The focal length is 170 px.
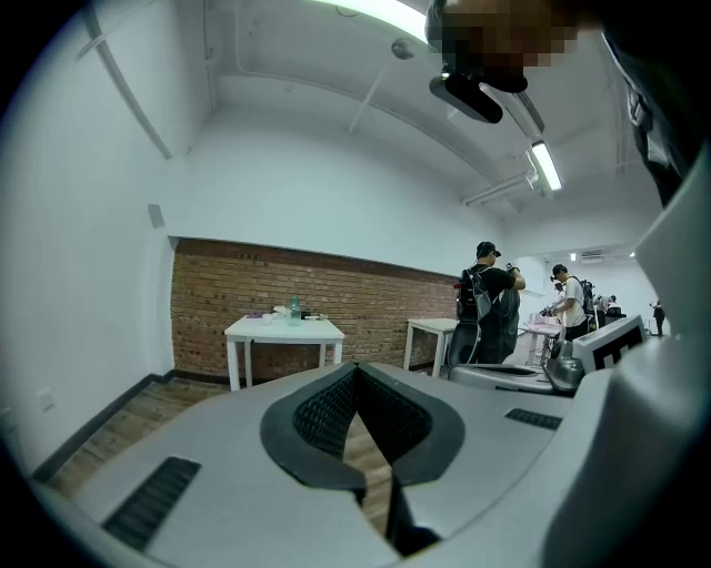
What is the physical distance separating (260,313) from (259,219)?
90.6 centimetres

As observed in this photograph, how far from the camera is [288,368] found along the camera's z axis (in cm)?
157.4

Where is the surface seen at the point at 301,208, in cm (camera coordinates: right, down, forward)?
(-51.3, -73.9, 156.0)

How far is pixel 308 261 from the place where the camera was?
5.634ft

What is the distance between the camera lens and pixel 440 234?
2.261 metres

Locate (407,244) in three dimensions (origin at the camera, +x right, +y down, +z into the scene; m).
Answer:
(0.678, -0.465, 2.016)

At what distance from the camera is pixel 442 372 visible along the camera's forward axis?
2024mm

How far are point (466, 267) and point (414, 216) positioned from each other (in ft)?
4.217

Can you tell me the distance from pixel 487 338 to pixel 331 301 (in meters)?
1.590

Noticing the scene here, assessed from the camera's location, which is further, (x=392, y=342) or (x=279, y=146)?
(x=392, y=342)

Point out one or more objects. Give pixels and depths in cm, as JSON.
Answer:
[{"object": "bottle", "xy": [296, 307], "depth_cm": 130.3}, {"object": "brick wall", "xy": [379, 293], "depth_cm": 200.9}]

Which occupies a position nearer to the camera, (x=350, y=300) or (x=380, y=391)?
(x=380, y=391)

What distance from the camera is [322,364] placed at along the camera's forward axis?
1.651 metres

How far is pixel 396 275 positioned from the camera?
82.88 inches

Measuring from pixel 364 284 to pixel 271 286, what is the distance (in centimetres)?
101.9

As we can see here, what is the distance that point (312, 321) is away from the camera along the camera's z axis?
60.83 inches

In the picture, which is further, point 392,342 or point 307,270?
point 392,342

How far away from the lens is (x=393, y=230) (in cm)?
194.8
